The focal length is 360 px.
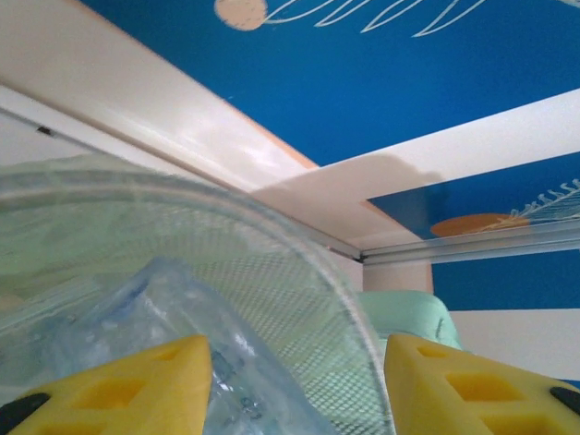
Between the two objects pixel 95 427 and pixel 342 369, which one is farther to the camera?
pixel 342 369

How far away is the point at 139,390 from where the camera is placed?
70 millimetres

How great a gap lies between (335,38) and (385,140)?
6.14 inches

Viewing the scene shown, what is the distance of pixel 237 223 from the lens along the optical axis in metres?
0.126

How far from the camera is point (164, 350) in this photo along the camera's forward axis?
0.269 feet

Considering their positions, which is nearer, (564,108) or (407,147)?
(564,108)

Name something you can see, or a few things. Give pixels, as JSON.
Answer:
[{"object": "crushed clear bottle", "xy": [211, 344]}]

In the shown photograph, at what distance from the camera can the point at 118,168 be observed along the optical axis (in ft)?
0.305

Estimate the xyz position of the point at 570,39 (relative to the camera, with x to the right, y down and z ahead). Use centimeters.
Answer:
(20.5, -13.0, 26.3)

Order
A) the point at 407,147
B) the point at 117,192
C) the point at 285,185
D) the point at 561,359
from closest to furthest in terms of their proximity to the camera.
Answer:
the point at 117,192 < the point at 407,147 < the point at 285,185 < the point at 561,359

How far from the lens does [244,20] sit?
0.262m

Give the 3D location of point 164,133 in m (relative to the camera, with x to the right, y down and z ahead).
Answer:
(-0.142, -0.095, 0.411)

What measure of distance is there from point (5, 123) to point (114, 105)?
92 mm

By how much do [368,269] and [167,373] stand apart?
0.787 m

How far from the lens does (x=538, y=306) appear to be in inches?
24.34

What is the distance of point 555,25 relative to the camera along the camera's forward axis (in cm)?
25.3

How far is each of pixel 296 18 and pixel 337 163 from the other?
217mm

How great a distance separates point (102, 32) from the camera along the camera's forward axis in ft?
0.909
